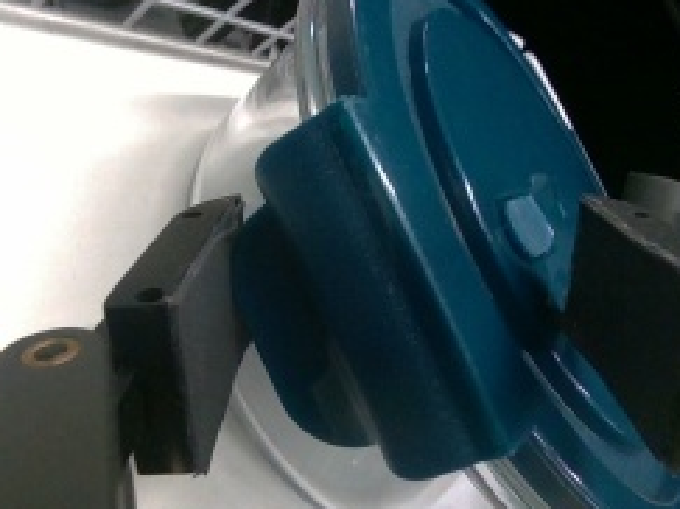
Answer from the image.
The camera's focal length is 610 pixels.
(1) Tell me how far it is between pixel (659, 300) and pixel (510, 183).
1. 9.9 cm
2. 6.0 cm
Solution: 2
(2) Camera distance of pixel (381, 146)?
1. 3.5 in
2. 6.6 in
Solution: 1
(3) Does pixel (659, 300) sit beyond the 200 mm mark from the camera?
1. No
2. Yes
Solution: 1
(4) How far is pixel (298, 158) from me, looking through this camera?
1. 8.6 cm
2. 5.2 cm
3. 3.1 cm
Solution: 1
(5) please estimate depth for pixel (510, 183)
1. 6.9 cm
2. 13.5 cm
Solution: 2
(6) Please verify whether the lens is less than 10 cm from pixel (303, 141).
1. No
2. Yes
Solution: 2
